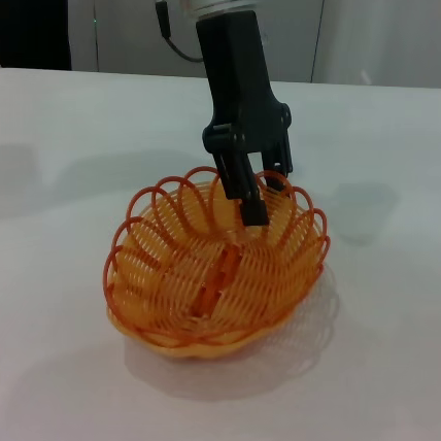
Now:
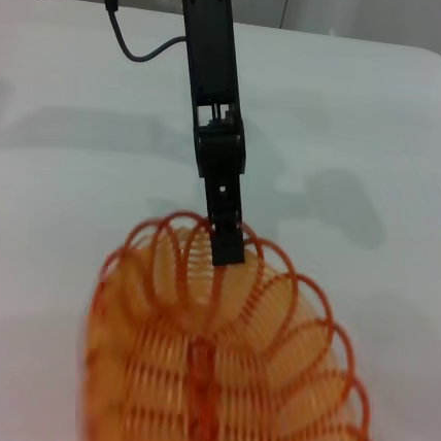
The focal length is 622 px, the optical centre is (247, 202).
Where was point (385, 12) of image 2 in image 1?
[416, 58]
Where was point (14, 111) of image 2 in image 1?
[52, 188]
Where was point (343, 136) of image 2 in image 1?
[380, 189]
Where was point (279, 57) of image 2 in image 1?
[310, 113]
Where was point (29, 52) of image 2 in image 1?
[65, 127]
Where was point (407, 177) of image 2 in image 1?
out of view
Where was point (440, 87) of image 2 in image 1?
out of view
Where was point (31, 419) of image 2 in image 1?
out of view
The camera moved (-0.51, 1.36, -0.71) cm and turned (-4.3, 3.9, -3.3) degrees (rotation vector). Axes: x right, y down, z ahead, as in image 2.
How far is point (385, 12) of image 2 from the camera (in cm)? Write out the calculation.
Match in image 1: (416, 58)
Lens distortion: small
Without the rotation = (416, 58) rotated by (4.3, -3.9, 3.3) degrees = (383, 20)
Disparity in y = 20 - 12 = 8 px, too small to triangulate
Estimated depth: about 112.4 cm
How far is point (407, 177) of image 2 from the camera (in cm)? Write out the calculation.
Match in image 1: out of view, so can't triangulate
Estimated depth: about 57.1 cm
